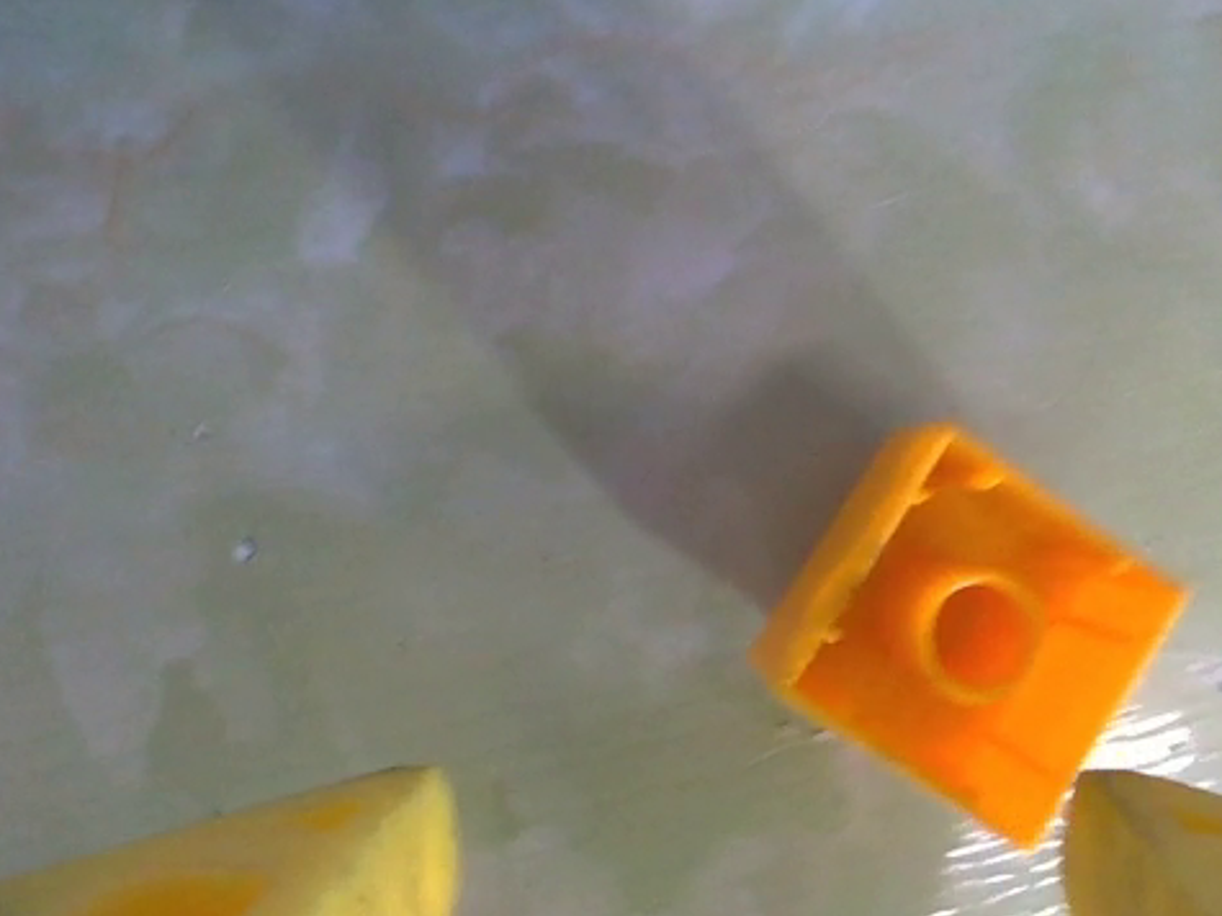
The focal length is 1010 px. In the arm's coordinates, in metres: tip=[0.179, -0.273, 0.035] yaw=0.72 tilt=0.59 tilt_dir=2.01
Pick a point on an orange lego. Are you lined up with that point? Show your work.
Orange lego: pixel (966, 629)
Going straight down, the gripper lands at: (721, 706)
Gap right in the picture ~ 0.025 m
Gap up in the picture ~ 0.010 m
Picture right, in the arm's axes = (cos(yaw), sin(yaw)) = (cos(0.72), sin(0.72)) = (0.752, 0.659)
Picture up, in the arm's axes = (-sin(yaw), cos(yaw)) = (-0.659, 0.752)
Move = gap right * picture right + gap up * picture up = 0.025 * (0.752, 0.659) + 0.010 * (-0.659, 0.752) = (0.012, 0.024) m
Goal = tip + move = (0.179, -0.273) + (0.012, 0.024) = (0.191, -0.249) m
Distance to move = sqrt(0.012**2 + 0.024**2) = 0.027 m
Lined up (within 0.02 m)? 0.027 >= 0.02, so no
